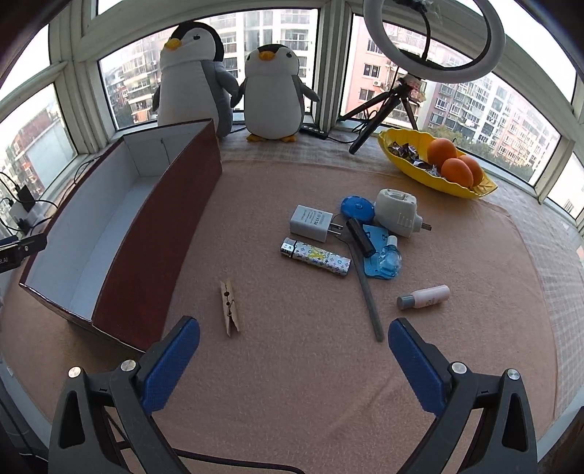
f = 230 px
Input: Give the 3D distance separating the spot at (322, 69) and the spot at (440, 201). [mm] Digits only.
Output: 359
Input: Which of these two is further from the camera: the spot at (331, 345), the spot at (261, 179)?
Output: spot at (261, 179)
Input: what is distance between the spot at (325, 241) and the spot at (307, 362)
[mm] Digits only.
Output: 144
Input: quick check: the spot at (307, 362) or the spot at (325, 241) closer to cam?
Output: spot at (307, 362)
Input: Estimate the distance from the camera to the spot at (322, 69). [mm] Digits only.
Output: 356
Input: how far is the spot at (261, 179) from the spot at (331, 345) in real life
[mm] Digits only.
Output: 268
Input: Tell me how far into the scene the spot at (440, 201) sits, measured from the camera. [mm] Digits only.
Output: 349
